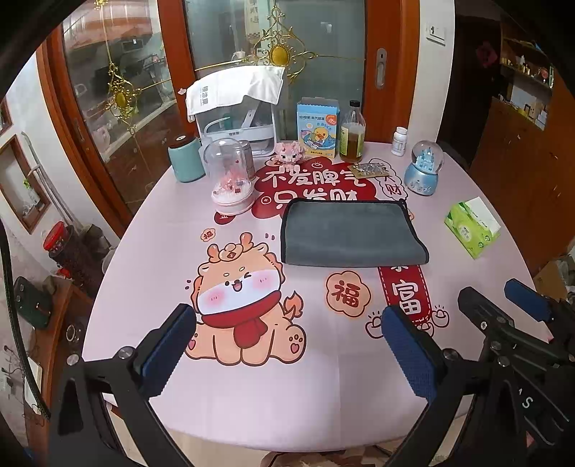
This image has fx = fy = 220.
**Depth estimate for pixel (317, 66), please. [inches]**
Pixel (317, 66) sits about 22.5 in away.

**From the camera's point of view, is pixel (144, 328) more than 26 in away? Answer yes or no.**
no

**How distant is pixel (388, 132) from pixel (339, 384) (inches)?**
It's about 33.5 in.

